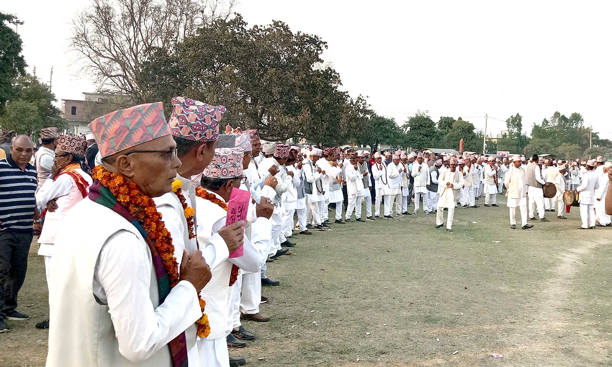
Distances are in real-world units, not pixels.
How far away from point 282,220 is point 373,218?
6.54m

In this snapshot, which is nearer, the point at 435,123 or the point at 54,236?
the point at 54,236

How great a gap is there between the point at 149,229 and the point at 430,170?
17371 millimetres

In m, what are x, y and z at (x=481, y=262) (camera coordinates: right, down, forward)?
(3.26, 1.48, 9.30)

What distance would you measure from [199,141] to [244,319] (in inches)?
140

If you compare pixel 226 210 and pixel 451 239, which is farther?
pixel 451 239

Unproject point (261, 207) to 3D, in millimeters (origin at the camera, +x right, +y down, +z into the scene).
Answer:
(-354, 192, 4020)

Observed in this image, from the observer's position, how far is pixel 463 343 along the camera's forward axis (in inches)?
203

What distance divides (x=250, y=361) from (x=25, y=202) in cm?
317

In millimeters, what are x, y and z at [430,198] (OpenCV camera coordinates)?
(4606, 545, 18453)

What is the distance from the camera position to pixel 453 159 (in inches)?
561

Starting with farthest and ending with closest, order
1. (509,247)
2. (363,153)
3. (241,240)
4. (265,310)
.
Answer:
1. (363,153)
2. (509,247)
3. (265,310)
4. (241,240)

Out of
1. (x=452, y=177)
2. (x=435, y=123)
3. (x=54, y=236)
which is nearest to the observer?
(x=54, y=236)

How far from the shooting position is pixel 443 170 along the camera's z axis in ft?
43.5

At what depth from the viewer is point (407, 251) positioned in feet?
33.9

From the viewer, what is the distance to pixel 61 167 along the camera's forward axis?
18.8 ft

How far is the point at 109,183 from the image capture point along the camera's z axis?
1.86 m

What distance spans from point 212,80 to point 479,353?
873 inches

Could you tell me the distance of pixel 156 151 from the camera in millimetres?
1957

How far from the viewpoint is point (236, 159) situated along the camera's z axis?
371 cm

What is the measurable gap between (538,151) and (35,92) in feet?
201

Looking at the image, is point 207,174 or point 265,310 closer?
point 207,174

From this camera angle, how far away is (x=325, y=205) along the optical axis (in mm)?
13992
